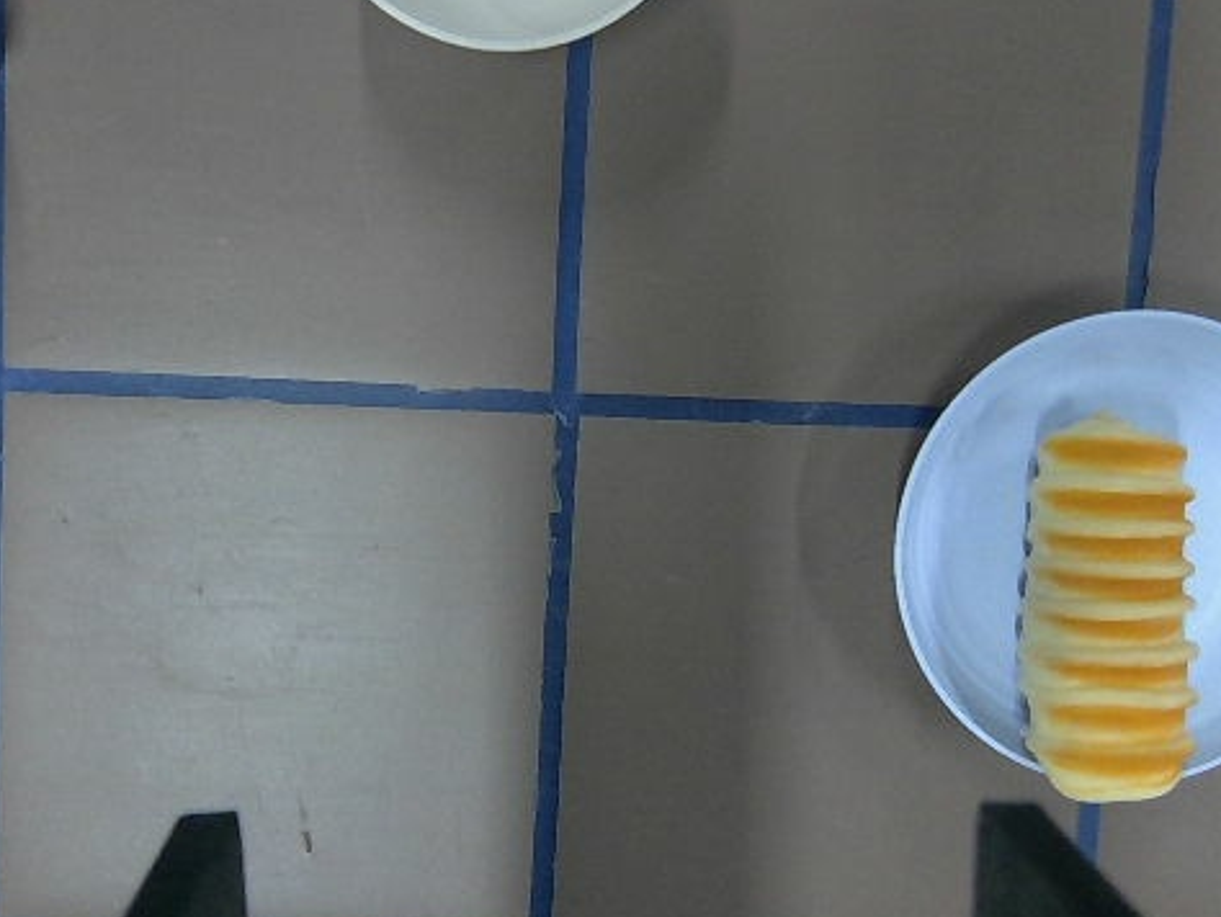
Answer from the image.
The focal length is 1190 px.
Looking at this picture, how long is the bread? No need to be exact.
Maybe 153 mm.
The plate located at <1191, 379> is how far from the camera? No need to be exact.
Estimated at 507 mm.
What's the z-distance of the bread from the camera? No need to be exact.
Maybe 468 mm.
